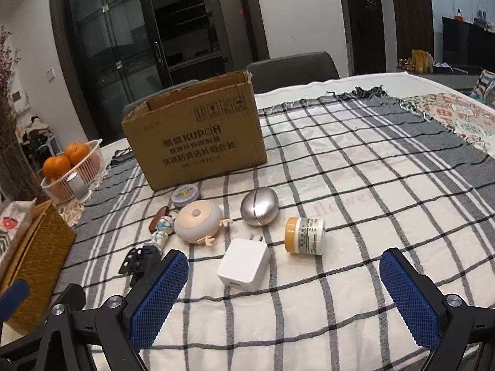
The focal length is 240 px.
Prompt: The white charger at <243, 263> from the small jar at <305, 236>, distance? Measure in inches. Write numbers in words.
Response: Three inches

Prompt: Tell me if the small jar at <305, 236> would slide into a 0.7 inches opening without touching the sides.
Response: No

